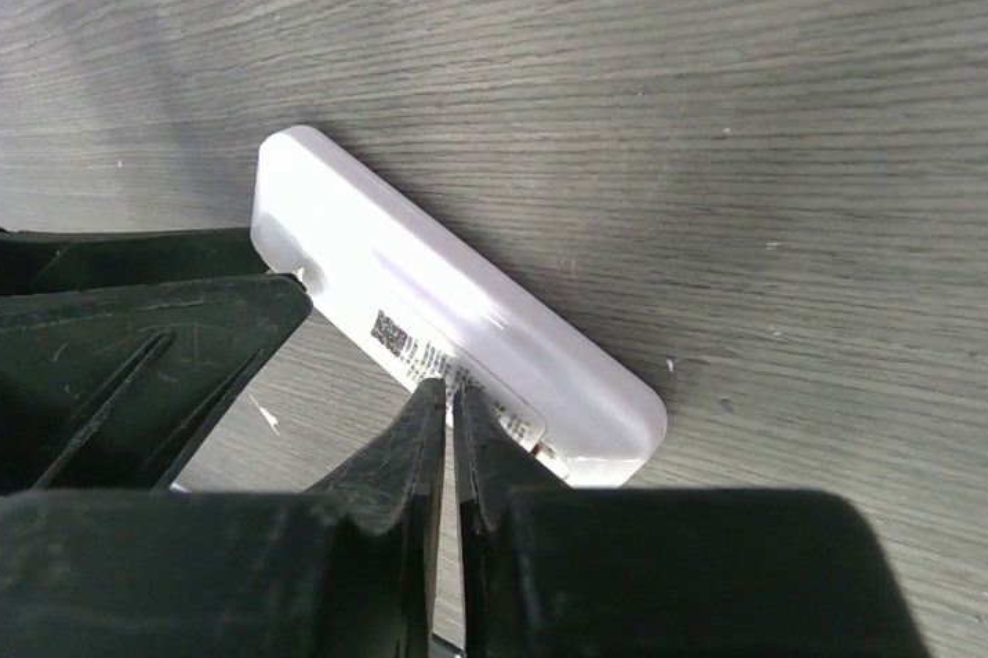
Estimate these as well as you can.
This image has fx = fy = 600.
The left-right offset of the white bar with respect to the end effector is 0.1 centimeters to the right.
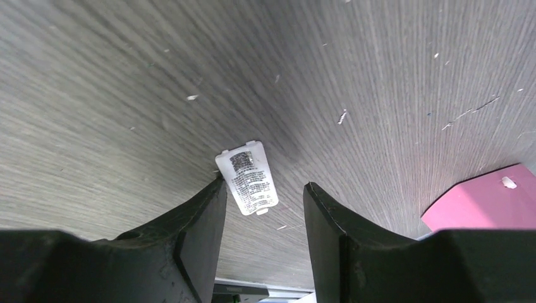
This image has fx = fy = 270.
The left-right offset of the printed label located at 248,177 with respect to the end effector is 0.9 centimeters to the left.
